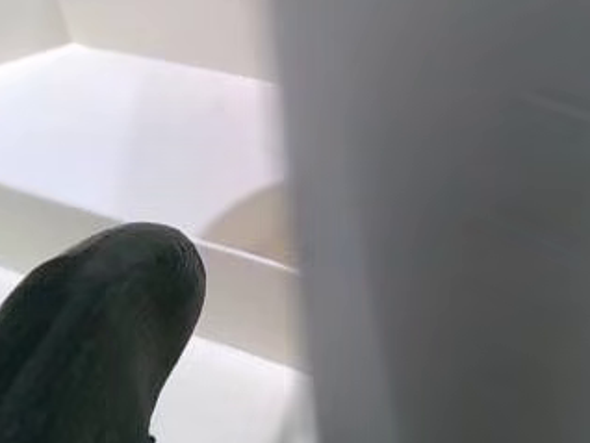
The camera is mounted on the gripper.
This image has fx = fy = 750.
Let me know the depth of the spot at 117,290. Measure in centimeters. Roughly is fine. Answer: ~8 cm
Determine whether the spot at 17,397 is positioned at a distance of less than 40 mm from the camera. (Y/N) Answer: N
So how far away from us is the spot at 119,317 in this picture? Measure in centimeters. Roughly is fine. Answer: ~8 cm
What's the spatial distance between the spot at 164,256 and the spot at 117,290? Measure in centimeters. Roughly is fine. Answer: ~1 cm
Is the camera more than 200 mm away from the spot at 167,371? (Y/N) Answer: N
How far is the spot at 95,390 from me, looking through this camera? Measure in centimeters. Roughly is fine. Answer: ~7 cm
